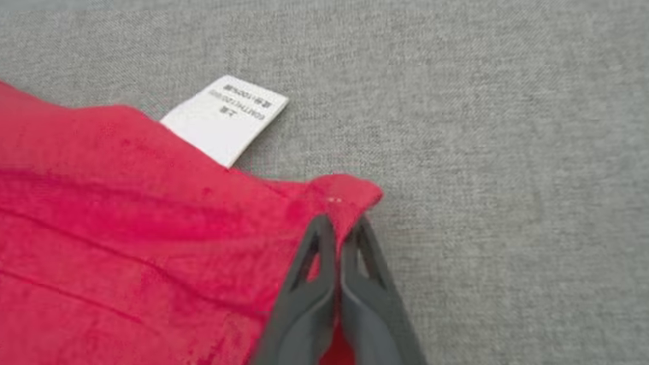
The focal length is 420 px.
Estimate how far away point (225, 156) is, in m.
0.122
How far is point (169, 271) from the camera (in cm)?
11.4
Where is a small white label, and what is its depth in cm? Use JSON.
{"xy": [226, 115], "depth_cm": 12.6}
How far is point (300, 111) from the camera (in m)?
0.133
